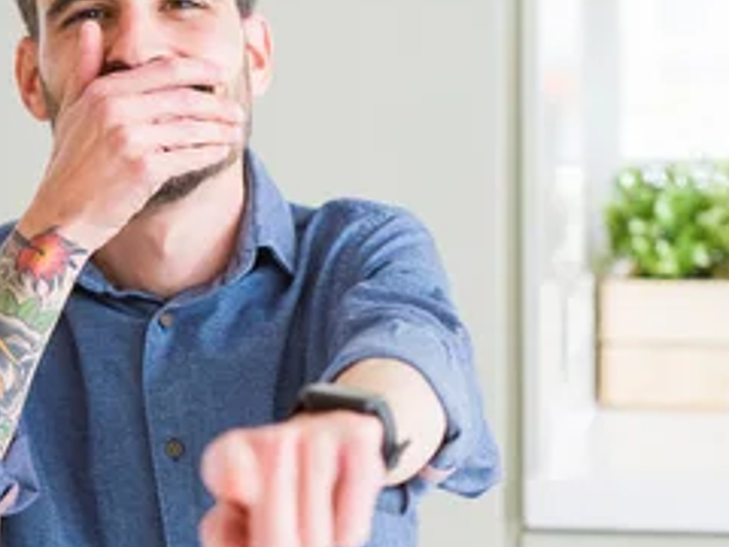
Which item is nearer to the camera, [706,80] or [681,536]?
[681,536]

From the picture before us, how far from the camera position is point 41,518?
5.04 ft

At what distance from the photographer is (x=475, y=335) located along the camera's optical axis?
2318 millimetres

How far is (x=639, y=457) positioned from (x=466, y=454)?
43.5 inches

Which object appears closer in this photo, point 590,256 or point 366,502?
point 366,502

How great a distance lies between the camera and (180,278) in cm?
159

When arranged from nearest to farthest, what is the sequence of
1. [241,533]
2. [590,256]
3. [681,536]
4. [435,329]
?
[241,533], [435,329], [681,536], [590,256]

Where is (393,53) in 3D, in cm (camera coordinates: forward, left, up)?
(233, -3, 24)

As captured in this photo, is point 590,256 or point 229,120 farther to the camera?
point 590,256

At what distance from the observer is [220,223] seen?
157 centimetres

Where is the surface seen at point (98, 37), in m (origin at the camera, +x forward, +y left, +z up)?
(1.46, 0.19, 0.16)

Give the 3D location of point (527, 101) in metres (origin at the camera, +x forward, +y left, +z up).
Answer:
(2.31, -0.18, 0.19)

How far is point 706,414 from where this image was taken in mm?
2677

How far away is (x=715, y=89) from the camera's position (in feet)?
10.0

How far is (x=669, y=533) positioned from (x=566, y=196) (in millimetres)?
536

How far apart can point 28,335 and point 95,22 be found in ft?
0.81

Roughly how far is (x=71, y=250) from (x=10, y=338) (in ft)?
0.23

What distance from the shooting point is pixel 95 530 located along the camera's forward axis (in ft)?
5.09

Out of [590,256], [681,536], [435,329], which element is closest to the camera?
[435,329]

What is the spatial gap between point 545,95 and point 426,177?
164 millimetres

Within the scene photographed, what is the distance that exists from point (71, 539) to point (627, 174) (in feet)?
4.72

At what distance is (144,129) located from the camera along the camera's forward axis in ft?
4.53

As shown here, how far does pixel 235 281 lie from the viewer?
1563mm
